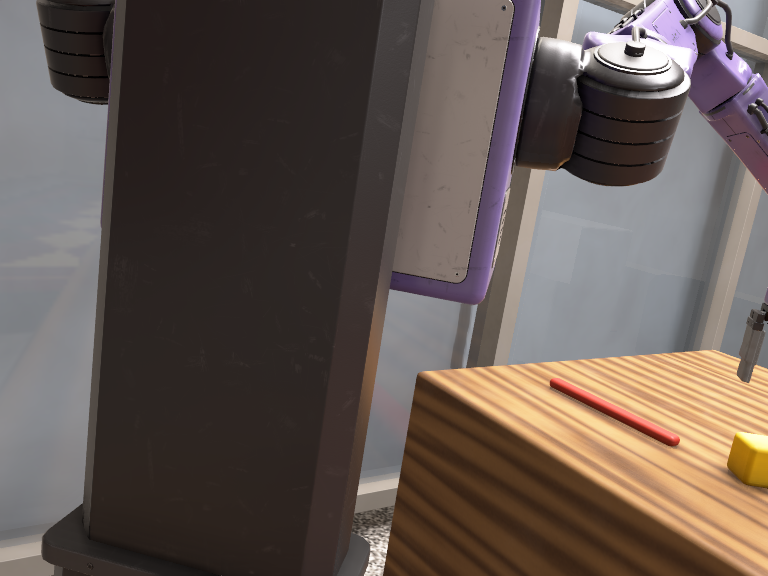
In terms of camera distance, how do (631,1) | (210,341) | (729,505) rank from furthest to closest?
(631,1) > (729,505) > (210,341)

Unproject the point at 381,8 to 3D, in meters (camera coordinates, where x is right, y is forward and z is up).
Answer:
(-0.001, 0.407, 0.163)

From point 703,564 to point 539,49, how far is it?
1.992 feet

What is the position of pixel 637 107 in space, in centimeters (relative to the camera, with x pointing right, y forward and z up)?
(19.6, 54.2, 14.0)

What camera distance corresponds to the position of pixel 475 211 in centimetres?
52.9

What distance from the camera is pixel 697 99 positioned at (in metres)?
0.832

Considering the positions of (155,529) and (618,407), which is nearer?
(155,529)

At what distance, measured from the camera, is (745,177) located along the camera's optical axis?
272.9 cm

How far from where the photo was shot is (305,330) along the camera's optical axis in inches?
17.80

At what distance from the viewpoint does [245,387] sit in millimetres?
468

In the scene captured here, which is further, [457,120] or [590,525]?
[590,525]

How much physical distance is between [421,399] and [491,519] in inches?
9.56

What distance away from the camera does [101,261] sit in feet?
1.601

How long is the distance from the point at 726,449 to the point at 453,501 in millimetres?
440

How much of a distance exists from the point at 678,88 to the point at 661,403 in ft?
2.827

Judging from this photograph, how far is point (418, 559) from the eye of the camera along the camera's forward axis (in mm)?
1241

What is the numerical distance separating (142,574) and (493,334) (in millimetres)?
1747

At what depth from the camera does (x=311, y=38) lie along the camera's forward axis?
41.8 cm

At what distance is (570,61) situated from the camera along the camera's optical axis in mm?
560

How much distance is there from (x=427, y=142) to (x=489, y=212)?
7.0cm

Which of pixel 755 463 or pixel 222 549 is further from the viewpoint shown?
pixel 755 463

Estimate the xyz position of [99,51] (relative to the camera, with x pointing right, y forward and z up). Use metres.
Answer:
(-0.261, 0.641, 0.217)

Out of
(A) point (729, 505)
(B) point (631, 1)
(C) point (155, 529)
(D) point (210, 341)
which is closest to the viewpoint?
(D) point (210, 341)
